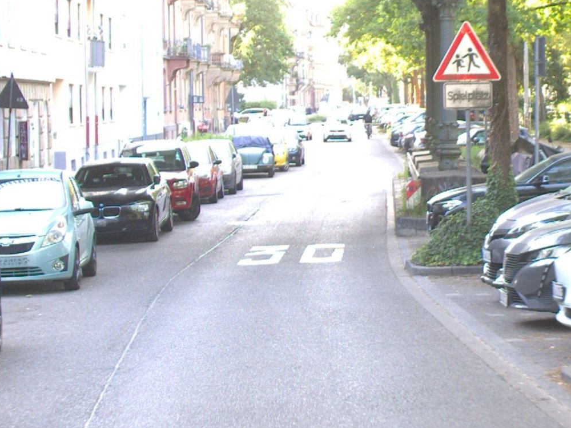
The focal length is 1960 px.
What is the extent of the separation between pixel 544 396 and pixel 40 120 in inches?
1542

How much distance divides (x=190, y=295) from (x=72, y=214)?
9.51 ft

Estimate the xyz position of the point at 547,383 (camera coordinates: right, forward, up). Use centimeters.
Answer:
(179, 1332, -115)

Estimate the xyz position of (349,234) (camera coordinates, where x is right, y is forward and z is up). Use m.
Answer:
(1.07, 32.64, -0.34)

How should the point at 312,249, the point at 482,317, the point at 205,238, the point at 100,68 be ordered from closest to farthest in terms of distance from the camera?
1. the point at 482,317
2. the point at 312,249
3. the point at 205,238
4. the point at 100,68

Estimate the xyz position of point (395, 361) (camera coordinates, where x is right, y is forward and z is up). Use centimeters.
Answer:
(85, 1497, -112)

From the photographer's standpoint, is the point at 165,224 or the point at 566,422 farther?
the point at 165,224

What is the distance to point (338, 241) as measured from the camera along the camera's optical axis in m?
31.3

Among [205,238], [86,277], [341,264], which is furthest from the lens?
[205,238]

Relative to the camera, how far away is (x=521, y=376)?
13.7 metres

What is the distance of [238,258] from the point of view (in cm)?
2834

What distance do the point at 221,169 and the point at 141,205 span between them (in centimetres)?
1353

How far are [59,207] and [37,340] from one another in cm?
693

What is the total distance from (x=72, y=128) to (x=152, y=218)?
1116 inches

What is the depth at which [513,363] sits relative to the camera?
47.6 ft

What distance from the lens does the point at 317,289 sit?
2255 centimetres

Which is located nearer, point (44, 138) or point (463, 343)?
point (463, 343)

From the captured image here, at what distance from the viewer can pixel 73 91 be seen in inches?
2433

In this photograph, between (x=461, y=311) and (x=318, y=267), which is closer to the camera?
(x=461, y=311)

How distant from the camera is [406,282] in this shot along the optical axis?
22.9 m

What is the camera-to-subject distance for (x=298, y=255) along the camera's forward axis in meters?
28.5

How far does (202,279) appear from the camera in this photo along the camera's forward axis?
24755mm

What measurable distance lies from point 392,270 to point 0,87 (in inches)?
844
